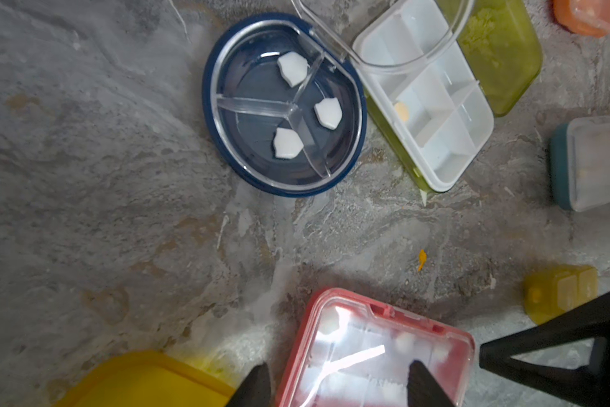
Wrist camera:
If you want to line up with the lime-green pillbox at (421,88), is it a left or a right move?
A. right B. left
A
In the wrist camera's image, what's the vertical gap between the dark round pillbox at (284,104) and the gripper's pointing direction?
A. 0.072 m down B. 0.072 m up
B
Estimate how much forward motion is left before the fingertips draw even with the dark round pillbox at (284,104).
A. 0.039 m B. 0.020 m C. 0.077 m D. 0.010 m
C
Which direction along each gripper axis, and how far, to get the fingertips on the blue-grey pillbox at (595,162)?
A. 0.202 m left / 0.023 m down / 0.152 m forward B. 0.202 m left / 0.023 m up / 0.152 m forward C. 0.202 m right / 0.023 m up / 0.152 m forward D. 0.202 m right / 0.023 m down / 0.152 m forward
C
